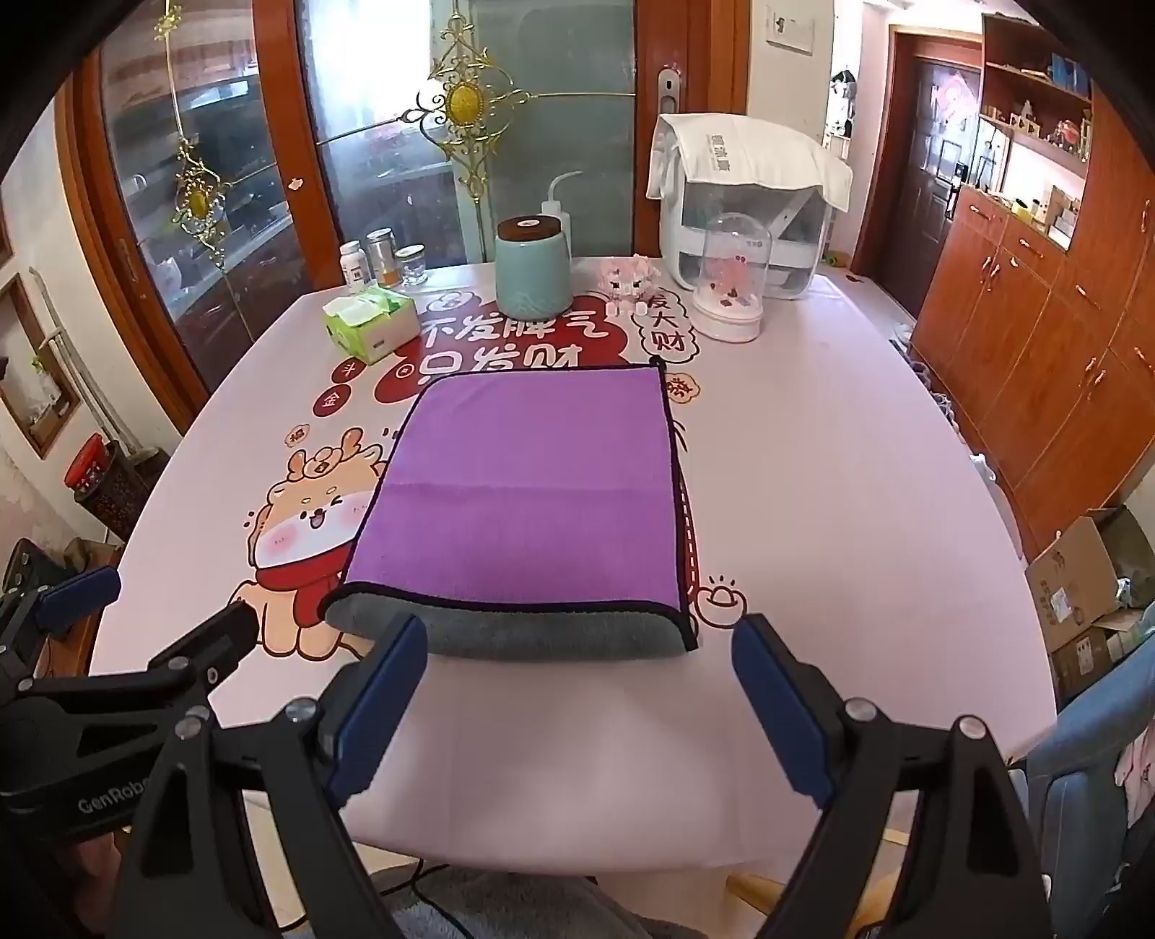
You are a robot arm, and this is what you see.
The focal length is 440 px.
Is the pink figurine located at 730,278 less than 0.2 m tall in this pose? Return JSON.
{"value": true}
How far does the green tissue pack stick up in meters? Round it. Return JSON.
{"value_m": 0.07}
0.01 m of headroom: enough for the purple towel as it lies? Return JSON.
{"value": false}
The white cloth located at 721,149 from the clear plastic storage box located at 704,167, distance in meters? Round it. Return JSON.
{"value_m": 0.05}
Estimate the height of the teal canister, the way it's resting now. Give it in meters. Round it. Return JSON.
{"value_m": 0.13}
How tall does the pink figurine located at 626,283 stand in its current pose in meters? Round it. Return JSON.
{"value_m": 0.07}
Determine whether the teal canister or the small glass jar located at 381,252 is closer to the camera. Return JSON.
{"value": "teal canister"}
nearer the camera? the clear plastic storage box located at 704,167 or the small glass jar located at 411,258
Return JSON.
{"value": "clear plastic storage box"}
